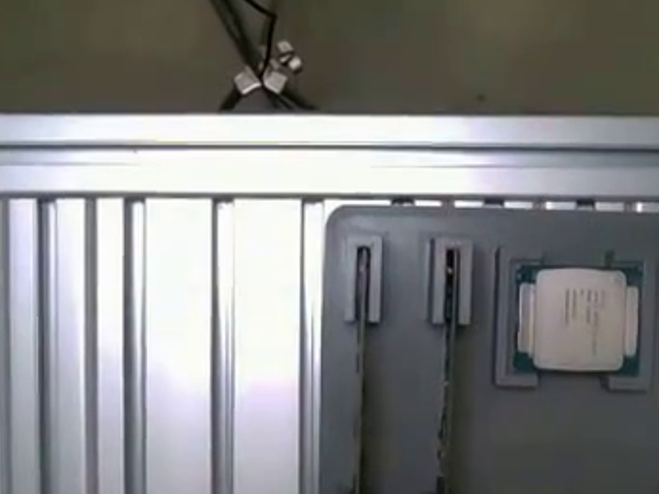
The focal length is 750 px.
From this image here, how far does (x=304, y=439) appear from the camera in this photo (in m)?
0.33

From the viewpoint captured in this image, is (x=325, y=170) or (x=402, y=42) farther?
(x=402, y=42)

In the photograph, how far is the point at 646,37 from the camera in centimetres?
118.4

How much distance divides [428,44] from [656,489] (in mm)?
967

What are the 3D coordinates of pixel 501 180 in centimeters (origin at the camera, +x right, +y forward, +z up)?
(7.5, 33.1, 2.8)

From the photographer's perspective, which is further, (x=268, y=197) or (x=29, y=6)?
(x=29, y=6)

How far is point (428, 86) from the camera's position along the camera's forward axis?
118.0cm

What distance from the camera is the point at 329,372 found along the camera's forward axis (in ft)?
1.05

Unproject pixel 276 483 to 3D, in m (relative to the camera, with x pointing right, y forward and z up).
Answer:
(-0.024, 0.324, -0.105)

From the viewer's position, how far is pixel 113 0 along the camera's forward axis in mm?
1203

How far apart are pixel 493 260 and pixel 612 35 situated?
1.00 metres

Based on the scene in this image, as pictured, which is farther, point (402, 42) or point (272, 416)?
point (402, 42)

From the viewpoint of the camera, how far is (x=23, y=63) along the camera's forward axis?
1.20 metres

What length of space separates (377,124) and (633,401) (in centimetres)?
16.3

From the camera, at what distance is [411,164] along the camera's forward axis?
0.33 m

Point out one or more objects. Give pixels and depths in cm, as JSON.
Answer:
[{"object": "square silver processor chip", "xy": [575, 323], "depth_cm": 30.5}, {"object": "grey plastic holder tray", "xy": [629, 487], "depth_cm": 31.2}]

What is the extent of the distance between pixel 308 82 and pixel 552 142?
88.2cm

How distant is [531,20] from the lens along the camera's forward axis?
1.19 metres
